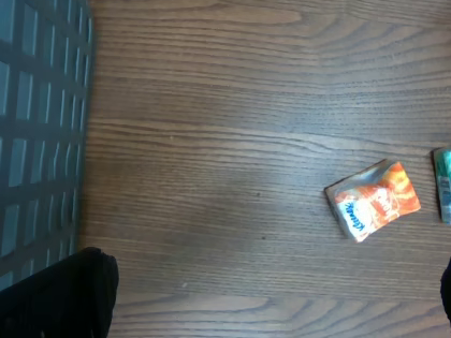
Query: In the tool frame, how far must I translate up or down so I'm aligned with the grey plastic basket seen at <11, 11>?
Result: The gripper should go 5.7 cm up.
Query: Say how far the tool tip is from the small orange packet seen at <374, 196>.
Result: It's 23.9 cm.
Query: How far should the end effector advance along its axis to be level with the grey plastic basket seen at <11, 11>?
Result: That'd be 11.2 cm.
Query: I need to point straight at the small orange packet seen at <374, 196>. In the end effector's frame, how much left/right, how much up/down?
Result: Shift 8.9 cm right and 10.9 cm down.
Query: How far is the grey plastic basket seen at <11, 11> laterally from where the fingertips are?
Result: It comes to 13.1 cm left.
